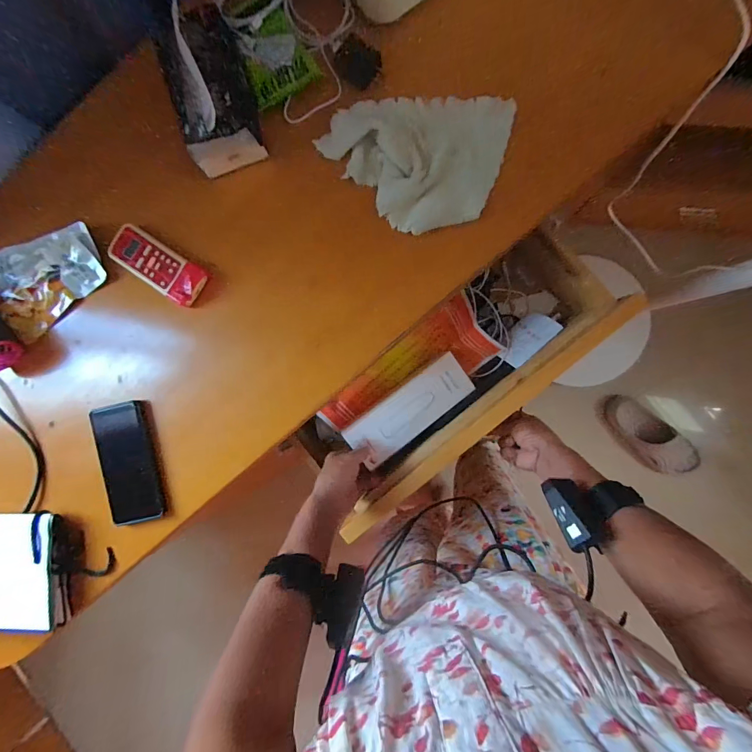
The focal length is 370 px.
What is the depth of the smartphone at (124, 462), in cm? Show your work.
Opposite edges: (118, 403), (146, 522)
Actual size parallel to the image plane: about 16.6 cm
Size in pixels = sqrt((146 - 118)^2 + (522 - 403)^2) = 122 px
Distance from the camera = focal length * actual size / size in pixels = 370 * 16.6 / 122 = 50.3 cm
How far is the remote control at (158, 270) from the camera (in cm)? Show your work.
Opposite edges: (112, 238), (201, 292)
Actual size parallel to the image plane: about 13.7 cm
Size in pixels = sqrt((201 - 112)^2 + (292 - 238)^2) = 104 px
Distance from the camera = focal length * actual size / size in pixels = 370 * 13.7 / 104 = 48.7 cm
